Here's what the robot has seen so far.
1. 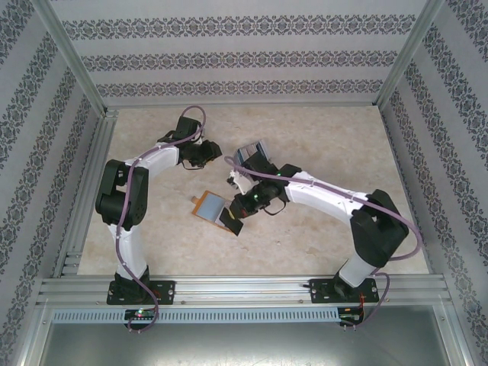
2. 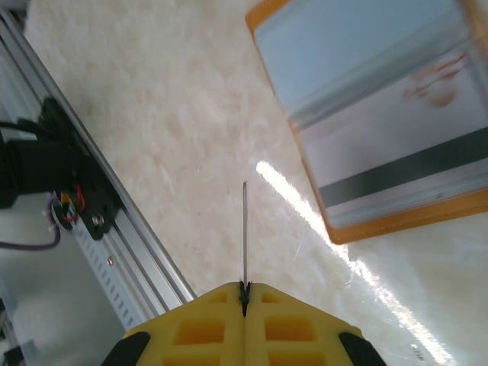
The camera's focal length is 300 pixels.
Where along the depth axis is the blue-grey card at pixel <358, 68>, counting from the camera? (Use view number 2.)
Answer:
167 mm
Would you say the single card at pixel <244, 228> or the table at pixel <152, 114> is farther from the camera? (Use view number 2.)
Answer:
The table
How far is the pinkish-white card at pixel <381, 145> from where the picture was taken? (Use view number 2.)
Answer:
160 mm
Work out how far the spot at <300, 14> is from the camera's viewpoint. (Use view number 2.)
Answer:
183 mm
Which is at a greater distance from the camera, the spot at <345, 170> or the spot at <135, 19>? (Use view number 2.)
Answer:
The spot at <135, 19>
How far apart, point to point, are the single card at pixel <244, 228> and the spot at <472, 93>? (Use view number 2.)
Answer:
156 mm
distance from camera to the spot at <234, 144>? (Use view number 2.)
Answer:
225 mm
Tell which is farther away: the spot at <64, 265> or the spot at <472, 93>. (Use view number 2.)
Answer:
The spot at <64, 265>
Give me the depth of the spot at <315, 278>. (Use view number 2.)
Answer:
197 mm
